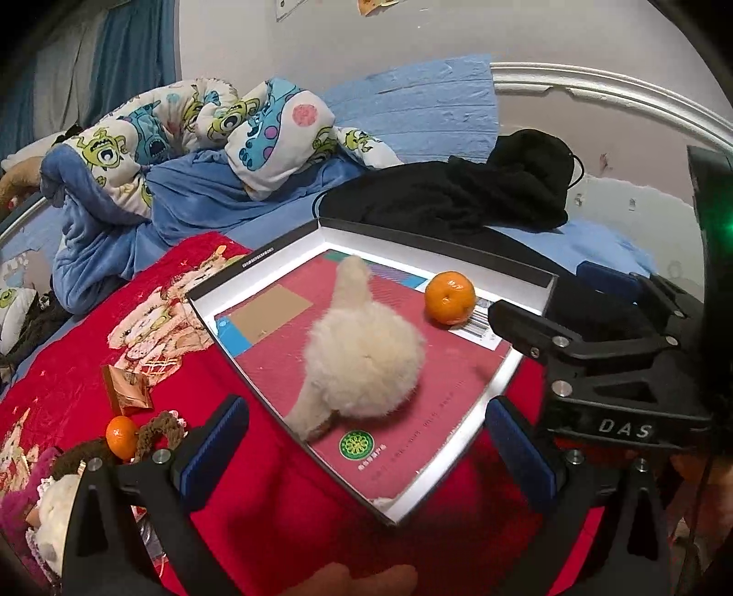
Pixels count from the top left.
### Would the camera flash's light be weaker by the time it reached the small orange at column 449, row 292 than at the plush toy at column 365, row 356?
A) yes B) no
A

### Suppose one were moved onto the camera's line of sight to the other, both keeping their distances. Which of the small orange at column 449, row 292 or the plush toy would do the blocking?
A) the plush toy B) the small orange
A

